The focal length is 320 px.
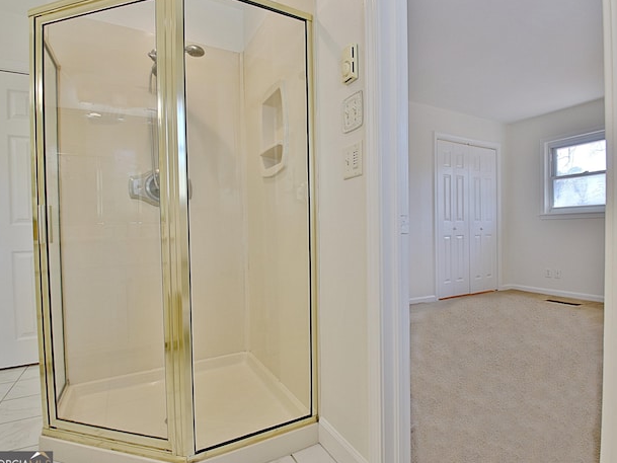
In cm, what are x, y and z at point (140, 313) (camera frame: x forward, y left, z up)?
(189, 100, -49)

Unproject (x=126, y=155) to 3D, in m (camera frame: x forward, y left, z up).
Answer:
(1.89, 1.08, 0.45)

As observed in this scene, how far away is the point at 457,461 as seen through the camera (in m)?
1.25

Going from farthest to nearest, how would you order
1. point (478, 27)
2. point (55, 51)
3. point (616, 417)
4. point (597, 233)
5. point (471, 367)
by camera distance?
point (597, 233) > point (478, 27) > point (471, 367) > point (55, 51) > point (616, 417)

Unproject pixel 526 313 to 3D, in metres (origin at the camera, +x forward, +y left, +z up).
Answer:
(3.39, -2.28, -0.86)

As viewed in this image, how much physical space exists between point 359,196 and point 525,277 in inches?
175

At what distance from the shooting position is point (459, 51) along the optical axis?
9.25ft

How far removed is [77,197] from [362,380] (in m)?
1.74

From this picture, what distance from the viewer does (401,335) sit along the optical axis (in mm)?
1080

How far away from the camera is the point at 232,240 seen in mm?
2146

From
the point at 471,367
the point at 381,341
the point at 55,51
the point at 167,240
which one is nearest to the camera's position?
the point at 381,341

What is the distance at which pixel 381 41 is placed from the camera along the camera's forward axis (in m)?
1.08

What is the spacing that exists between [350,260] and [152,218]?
1187 mm

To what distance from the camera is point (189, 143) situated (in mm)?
1705

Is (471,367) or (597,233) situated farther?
(597,233)

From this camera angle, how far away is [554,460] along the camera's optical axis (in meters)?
1.25

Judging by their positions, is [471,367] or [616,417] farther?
[471,367]

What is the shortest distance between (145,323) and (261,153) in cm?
123

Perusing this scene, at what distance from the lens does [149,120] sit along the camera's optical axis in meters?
1.80

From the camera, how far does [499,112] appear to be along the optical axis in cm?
428

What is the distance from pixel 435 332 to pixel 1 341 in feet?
10.7

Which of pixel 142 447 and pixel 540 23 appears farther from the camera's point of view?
pixel 540 23

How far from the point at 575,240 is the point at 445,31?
3.15 metres
